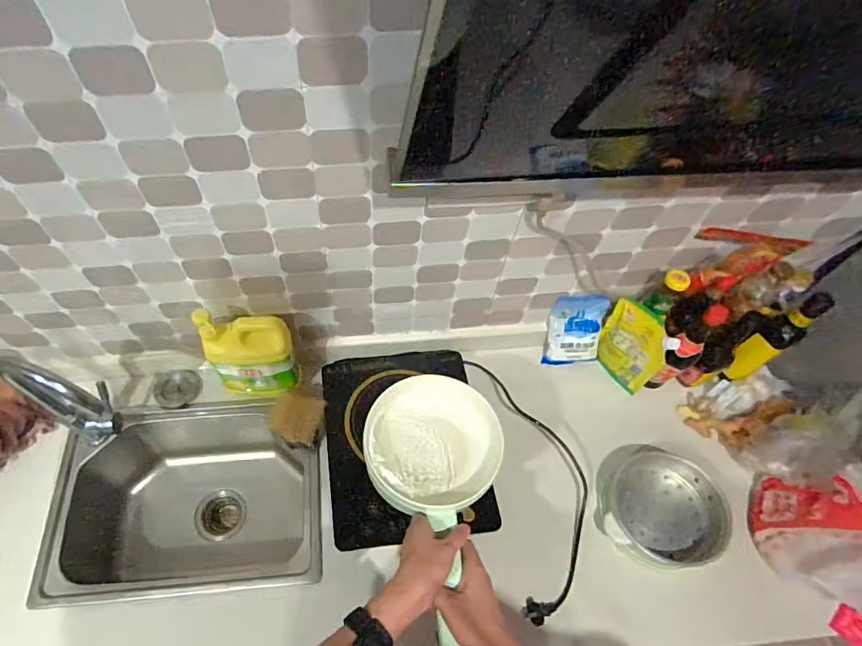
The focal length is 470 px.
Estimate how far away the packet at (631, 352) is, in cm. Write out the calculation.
Endpoints: (631, 299), (631, 394)
Physical span ≈ 18.0 cm
Span in pixels = 394 - 299 = 95 px
Depth = focal length * physical span / span in pixels = 470 * 18.0 / 95 = 89.1 cm
